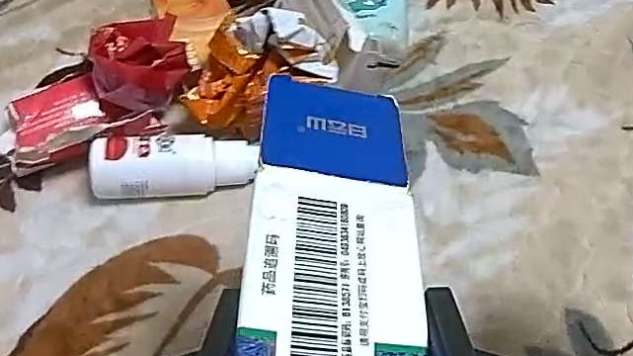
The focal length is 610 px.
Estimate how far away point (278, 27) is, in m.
0.292
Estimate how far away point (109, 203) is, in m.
0.288
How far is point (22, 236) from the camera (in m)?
0.268
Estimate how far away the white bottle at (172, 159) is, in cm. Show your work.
Actual size ≈ 3.1 cm
Edge pixels: (171, 134), (174, 198)
Apparent size = √((174 - 171)² + (198 - 134)²) = 64 px
Distance from the camera = focal length × actual size / apparent size = 610 × 3.1 / 64 = 29.5 cm
